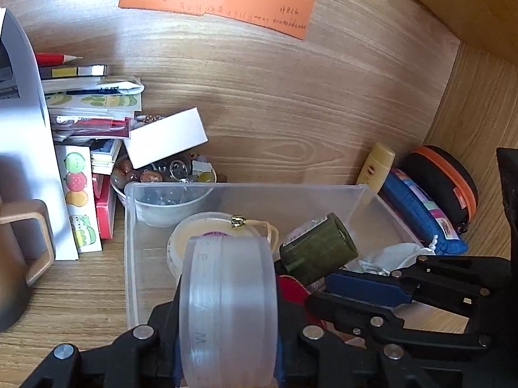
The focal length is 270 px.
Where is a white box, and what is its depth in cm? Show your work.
Location: (164, 136)
Edges: (127, 151), (202, 123)
Size in pixels = √((202 − 127)² + (151 − 123)²) = 80 px
Physical size ≈ 7.0 cm
Distance from the camera = focal length × physical size ÷ size in pixels = 270 × 7.0 ÷ 80 = 23.6 cm
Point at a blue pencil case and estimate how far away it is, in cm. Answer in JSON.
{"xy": [422, 211], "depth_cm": 31.2}
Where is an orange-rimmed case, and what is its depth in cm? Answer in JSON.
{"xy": [444, 180], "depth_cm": 31.3}
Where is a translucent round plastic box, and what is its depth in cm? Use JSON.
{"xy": [229, 311], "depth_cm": 7.9}
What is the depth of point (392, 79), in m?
0.313
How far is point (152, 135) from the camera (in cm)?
22.0
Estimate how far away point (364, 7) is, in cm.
23.4
